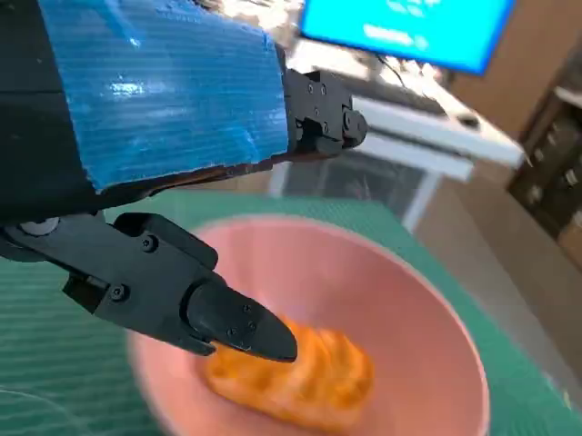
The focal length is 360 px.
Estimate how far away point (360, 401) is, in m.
0.22
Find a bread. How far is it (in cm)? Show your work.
Pixel: (300, 381)
Endpoints: (219, 346), (369, 396)
Size in pixels = √((369 - 219)² + (396 - 346)²) = 158 px
True size ≈ 9.8 cm
Depth = focal length · true size / size in pixels = 360 · 9.8 / 158 = 22.3 cm
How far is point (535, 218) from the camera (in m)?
2.50
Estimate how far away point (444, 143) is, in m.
1.02
